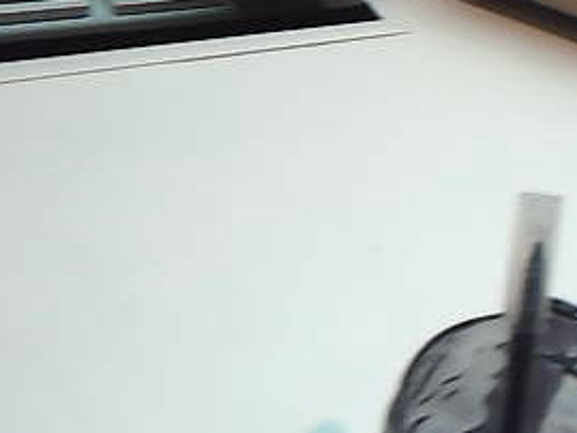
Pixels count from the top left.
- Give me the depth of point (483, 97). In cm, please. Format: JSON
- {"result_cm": 51.6}
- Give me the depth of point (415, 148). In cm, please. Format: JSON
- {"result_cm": 47.2}
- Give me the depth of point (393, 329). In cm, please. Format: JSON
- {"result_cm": 38.2}
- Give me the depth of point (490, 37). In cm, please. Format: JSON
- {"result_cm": 56.7}
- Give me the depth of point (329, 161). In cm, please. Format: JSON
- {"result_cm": 45.2}
